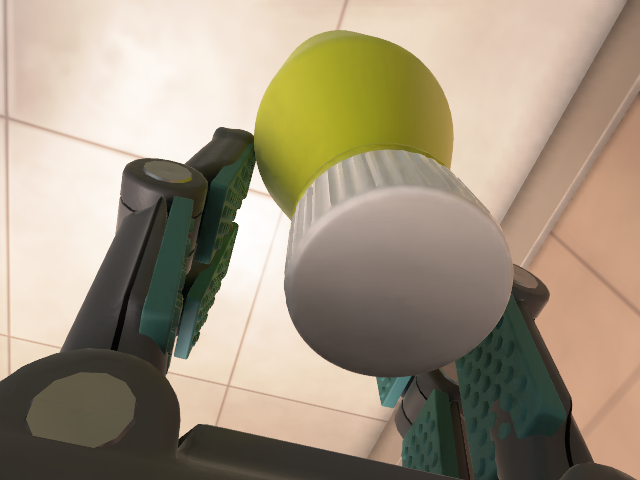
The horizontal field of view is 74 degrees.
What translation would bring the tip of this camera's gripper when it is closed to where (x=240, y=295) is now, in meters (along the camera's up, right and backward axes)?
(-0.071, -0.107, -0.451)

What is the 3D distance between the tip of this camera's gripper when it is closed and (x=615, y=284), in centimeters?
33.3

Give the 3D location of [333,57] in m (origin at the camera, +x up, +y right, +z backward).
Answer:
(0.042, 0.003, -0.099)

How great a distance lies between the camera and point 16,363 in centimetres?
63.3

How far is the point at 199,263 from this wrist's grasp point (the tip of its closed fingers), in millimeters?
35

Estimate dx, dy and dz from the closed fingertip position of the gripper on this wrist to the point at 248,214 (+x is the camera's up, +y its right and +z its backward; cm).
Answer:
(3.6, -8.7, -39.6)

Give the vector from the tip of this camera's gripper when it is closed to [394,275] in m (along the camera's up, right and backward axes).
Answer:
(0.000, 0.010, 0.076)

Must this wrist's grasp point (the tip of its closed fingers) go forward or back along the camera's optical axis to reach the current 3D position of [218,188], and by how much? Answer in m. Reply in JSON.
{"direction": "back", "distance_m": 0.040}

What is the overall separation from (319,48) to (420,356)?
7.9cm

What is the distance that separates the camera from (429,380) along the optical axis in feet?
0.341

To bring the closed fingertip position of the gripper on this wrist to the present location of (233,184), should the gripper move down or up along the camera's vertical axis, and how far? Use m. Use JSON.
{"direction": "up", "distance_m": 0.017}

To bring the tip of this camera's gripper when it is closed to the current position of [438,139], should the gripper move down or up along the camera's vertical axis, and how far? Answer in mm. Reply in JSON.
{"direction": "up", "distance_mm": 25}

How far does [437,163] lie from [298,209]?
0.021 m

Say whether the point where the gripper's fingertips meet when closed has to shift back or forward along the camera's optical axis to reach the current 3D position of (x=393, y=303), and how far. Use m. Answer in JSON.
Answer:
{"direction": "back", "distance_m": 0.074}

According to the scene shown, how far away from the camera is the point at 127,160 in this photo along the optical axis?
0.493m

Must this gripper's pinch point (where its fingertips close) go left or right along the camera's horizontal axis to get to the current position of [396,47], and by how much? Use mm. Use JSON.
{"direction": "right", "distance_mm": 20}

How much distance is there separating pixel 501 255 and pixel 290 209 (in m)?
0.046

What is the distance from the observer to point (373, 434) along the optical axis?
70.9cm

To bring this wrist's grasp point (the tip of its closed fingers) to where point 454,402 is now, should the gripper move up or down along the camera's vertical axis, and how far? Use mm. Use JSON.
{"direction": "down", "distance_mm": 33}

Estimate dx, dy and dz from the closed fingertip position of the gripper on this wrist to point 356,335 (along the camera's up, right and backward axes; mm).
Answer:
(-8, 6, 72)
